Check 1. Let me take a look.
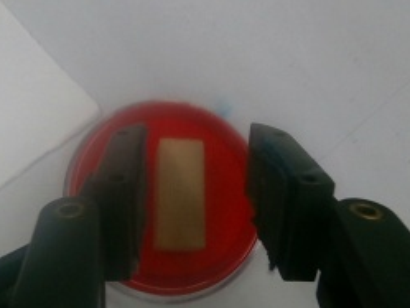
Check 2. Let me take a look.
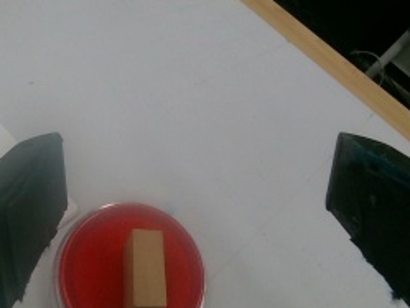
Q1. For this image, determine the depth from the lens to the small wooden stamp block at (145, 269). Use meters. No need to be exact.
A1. Estimated at 0.16 m.

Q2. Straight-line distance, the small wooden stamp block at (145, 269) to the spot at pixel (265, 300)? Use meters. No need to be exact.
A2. ~0.09 m

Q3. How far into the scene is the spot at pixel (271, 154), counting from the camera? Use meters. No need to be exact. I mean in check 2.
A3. The depth is 0.29 m.

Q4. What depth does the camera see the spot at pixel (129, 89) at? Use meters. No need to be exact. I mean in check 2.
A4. I'd estimate 0.27 m.

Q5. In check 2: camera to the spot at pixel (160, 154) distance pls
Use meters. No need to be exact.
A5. Roughly 0.25 m.

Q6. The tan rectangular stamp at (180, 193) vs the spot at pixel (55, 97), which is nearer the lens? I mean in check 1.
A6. It's the tan rectangular stamp at (180, 193).

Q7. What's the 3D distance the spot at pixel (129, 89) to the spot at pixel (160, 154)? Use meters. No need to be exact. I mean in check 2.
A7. approx 0.06 m

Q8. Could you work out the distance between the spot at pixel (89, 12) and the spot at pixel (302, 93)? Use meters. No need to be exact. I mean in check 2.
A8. Approximately 0.22 m.

